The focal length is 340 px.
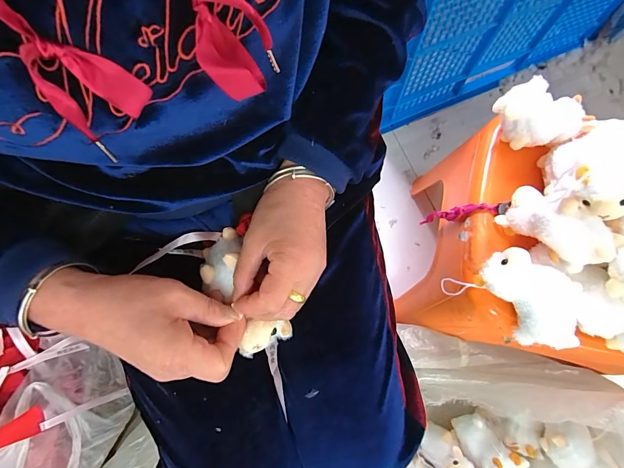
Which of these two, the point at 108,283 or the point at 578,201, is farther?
the point at 578,201

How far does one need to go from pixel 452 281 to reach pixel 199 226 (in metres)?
0.345

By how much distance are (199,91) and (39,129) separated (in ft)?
0.316

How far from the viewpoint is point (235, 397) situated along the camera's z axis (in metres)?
0.305

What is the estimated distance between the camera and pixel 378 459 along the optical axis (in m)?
0.283

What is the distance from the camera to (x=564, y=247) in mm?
385

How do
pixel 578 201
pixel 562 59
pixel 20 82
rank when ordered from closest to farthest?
pixel 20 82
pixel 578 201
pixel 562 59

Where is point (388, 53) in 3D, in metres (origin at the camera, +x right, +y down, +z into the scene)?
(0.070, -0.165, 0.314)

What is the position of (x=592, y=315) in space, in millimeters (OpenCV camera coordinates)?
(318, 92, 388)

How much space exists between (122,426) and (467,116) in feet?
3.087

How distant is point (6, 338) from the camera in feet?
1.386

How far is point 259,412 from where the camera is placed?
30.5 centimetres

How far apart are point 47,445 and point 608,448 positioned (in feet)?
2.640

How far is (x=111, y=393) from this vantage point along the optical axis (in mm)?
483

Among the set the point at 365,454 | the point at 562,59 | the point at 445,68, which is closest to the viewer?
the point at 365,454

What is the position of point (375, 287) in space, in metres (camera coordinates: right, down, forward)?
(0.063, 0.053, 0.342)

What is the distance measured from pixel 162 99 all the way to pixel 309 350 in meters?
0.233

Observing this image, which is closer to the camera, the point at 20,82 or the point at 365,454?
the point at 20,82

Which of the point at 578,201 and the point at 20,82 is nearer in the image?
the point at 20,82

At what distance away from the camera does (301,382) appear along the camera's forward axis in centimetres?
30.9

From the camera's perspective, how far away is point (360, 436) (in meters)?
0.281

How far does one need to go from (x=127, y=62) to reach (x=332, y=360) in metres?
0.263

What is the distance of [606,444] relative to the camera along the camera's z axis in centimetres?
53.7
